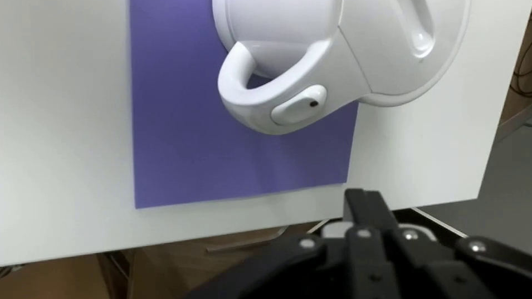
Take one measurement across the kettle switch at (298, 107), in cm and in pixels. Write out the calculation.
Physical span ≈ 3.8 cm
Edge pixels: (273, 122), (326, 93)
Apparent span = √((326 - 273)² + (122 - 93)²) = 60 px
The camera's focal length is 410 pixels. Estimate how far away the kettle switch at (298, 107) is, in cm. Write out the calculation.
Depth = focal length × physical span / apparent span = 410 × 3.8 / 60 = 26.0 cm
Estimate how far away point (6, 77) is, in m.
0.312
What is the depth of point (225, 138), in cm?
42.0
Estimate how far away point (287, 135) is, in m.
0.456
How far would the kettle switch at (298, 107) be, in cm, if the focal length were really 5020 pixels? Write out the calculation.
Depth = focal length × physical span / apparent span = 5020 × 3.8 / 60 = 317.9 cm
